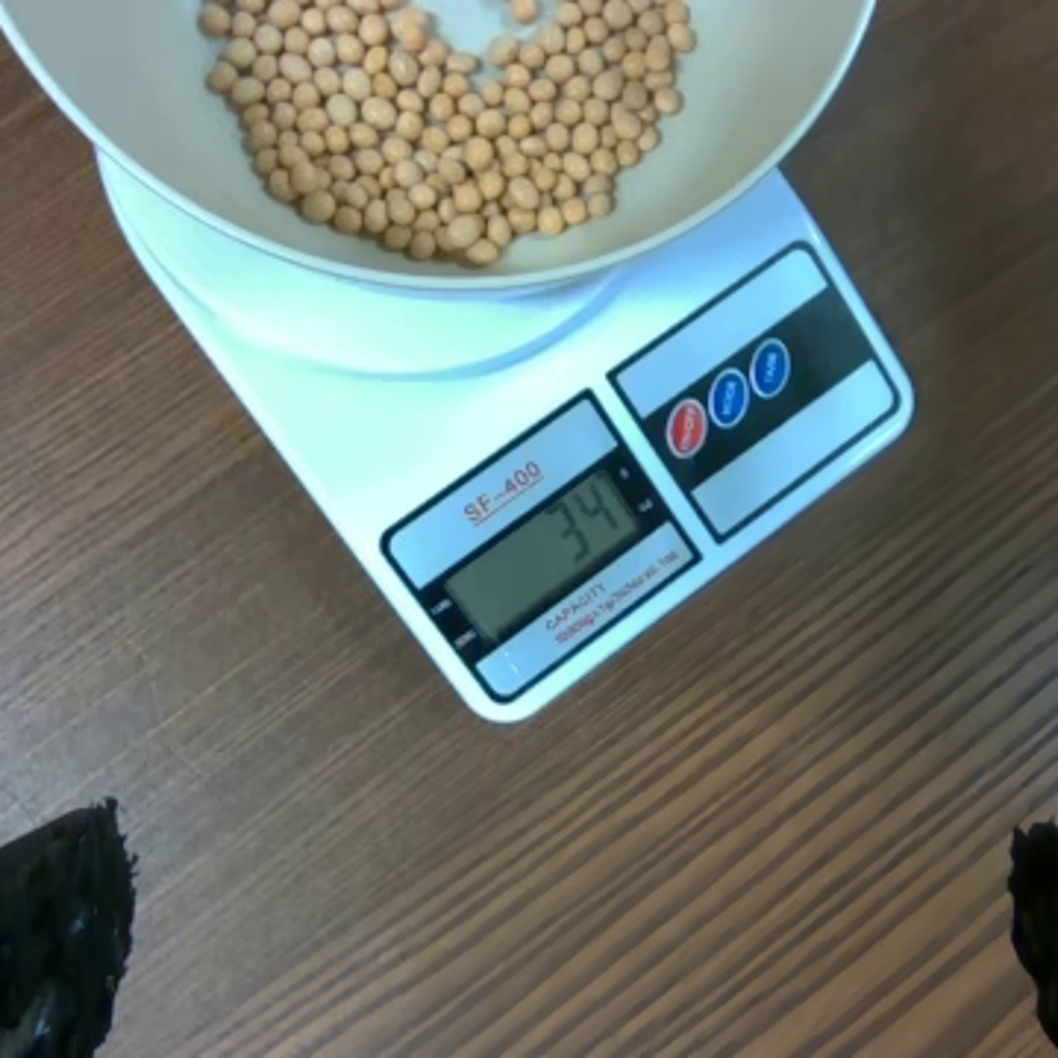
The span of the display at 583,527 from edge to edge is 19 mm.
